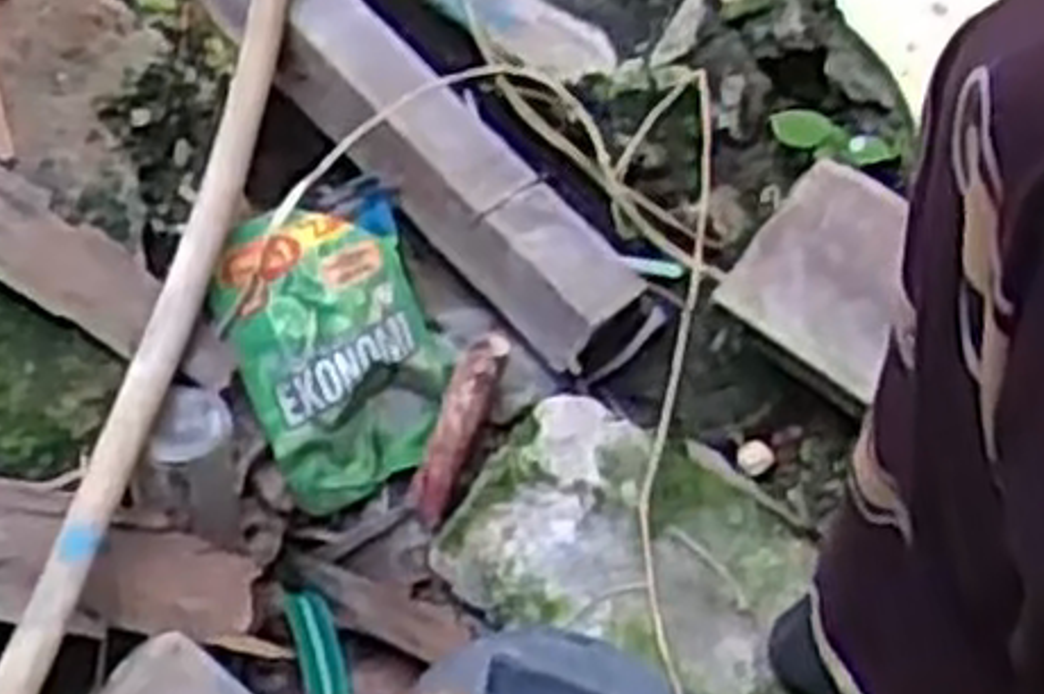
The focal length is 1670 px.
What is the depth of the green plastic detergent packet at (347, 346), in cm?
81.3
